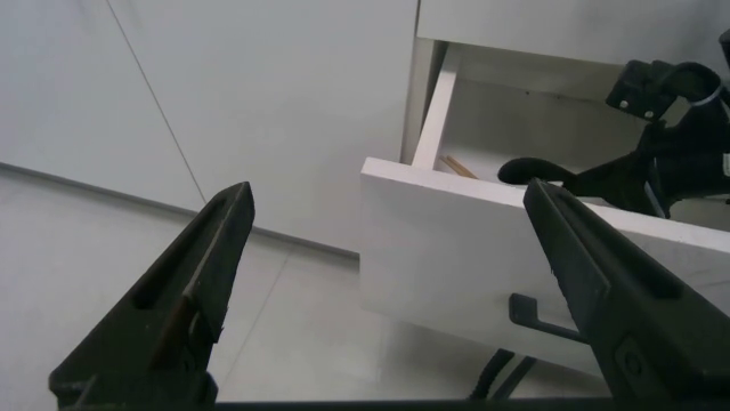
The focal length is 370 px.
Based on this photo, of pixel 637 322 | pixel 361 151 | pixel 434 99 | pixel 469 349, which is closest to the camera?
pixel 637 322

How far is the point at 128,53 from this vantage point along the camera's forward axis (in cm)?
49.1

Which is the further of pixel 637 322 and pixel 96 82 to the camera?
pixel 96 82

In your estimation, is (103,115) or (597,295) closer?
(597,295)

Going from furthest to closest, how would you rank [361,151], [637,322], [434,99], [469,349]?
[469,349], [361,151], [434,99], [637,322]

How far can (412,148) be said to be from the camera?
493 millimetres

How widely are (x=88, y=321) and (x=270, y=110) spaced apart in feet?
2.050

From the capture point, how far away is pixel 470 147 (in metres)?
0.540

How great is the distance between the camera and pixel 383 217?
265 mm

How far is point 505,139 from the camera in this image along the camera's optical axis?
1.813 feet

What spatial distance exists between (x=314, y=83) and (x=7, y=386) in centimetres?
80.8

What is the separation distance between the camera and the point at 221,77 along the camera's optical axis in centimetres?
48.1

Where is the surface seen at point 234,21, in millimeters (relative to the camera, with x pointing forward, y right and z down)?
(415, -146, -217)

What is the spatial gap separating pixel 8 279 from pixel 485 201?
1043 mm

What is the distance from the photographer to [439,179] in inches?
9.07

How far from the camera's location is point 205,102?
524mm

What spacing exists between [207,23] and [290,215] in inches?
13.62

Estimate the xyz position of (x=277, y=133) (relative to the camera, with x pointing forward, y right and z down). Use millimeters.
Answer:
(535, -123, -115)

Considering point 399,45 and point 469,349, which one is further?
point 469,349

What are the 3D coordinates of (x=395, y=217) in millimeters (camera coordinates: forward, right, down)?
(261, 22, 3)

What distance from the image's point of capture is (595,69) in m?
0.571

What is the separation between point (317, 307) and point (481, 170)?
17.80 inches

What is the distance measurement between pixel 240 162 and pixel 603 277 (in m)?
0.590
